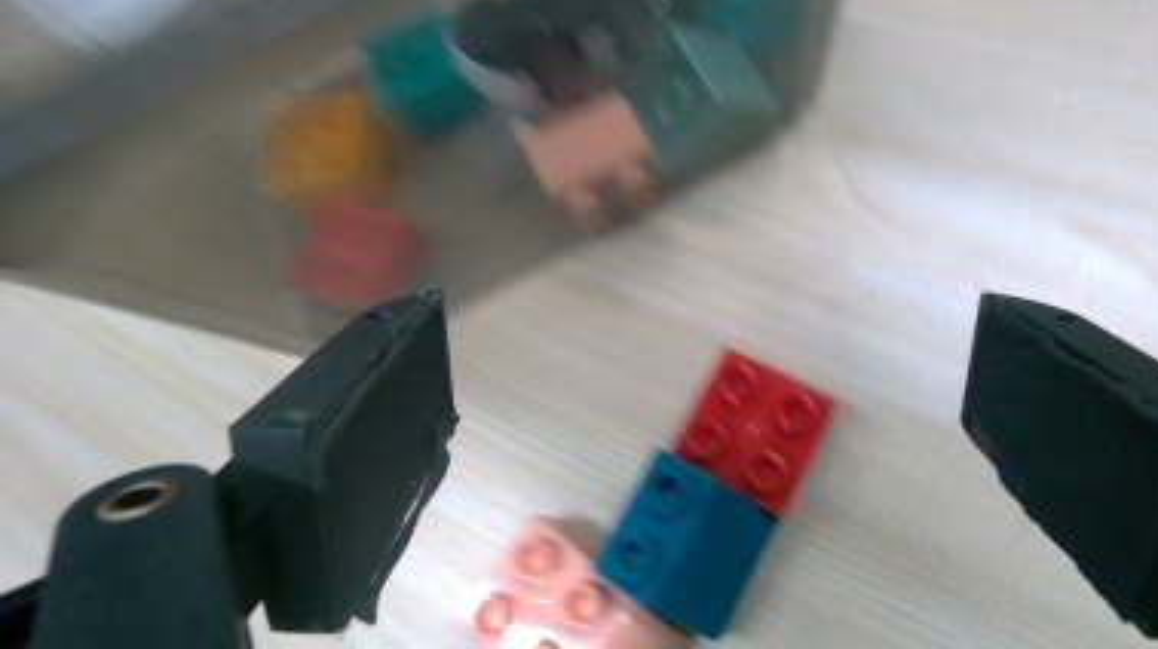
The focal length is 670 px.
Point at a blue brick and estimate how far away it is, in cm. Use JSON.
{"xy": [684, 549], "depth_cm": 14.9}
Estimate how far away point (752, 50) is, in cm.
17.4
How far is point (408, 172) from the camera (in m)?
0.146
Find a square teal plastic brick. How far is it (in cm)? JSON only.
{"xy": [427, 96], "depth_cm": 12.9}
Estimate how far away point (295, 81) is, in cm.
10.7
